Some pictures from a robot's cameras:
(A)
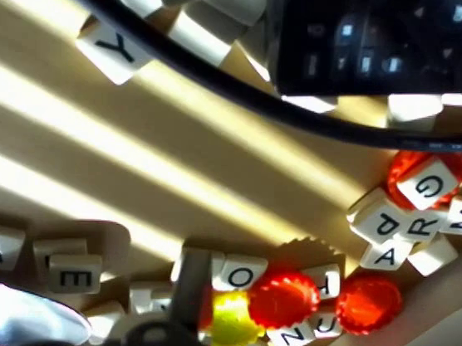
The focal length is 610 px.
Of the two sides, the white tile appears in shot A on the right.
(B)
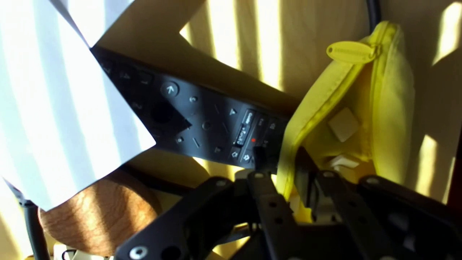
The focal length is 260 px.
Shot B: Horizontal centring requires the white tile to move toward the left.
